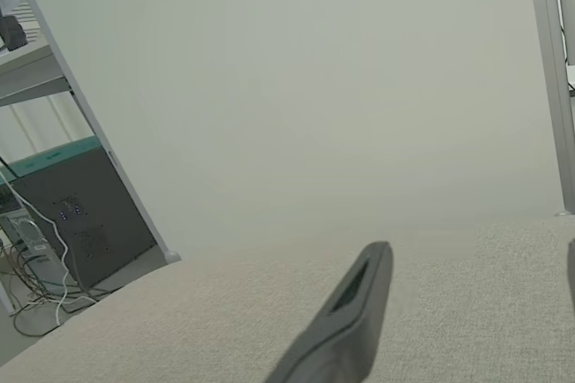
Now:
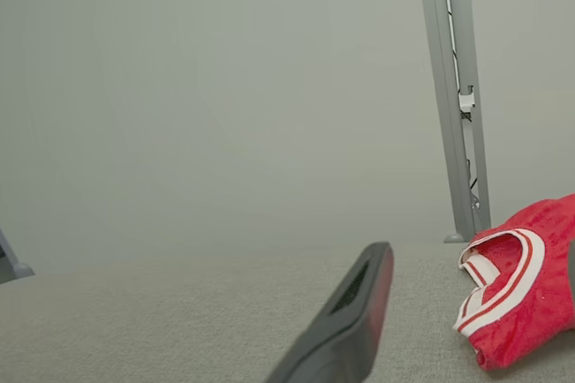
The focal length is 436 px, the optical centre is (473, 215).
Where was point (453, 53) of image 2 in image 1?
[561, 29]
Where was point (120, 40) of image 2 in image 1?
[248, 44]
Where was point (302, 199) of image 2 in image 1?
[413, 184]
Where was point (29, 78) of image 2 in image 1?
[173, 85]
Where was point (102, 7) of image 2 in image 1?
[232, 15]
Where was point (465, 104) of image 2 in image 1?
[574, 76]
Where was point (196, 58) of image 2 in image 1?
[315, 55]
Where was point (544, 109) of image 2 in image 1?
out of view
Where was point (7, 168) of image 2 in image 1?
[157, 167]
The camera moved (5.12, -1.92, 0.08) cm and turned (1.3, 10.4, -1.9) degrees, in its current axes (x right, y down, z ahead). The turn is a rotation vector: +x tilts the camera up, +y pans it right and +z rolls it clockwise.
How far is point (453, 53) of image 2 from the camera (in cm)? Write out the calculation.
Same point in image 1: (561, 29)
Lens distortion: small
Without the rotation = (561, 29) rotated by (-1.3, -10.4, 1.9) degrees = (486, 46)
Parallax in x = 486 - 453 = 33 px
Pixels from centre = 486 - 473 = 13 px
Depth = (focal length · move right - pixels from centre · move ahead) / parallax = (436 · 5.12 - 13 · 0.08) / 33 = (2232.32 - 1.04) / 33 = 2231.28 / 33 = 67.6 cm
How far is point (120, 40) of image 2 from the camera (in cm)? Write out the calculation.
Same point in image 1: (248, 44)
Lens distortion: too large to triangulate
Estimated depth ≈ 70.3 cm
